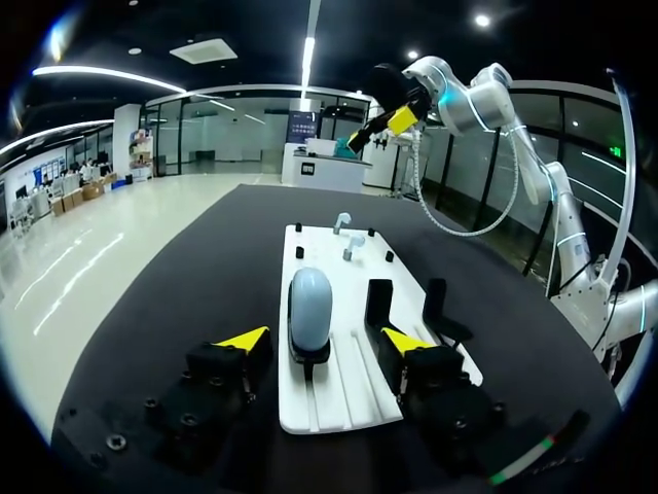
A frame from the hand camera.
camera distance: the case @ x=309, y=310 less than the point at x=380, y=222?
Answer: yes
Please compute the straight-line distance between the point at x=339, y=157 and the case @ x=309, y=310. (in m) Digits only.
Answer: 2.863
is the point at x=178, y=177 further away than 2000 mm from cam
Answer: yes
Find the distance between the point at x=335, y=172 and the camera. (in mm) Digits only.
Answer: 2545
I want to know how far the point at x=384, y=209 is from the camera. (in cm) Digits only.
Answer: 58.4
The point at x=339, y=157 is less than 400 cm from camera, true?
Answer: yes
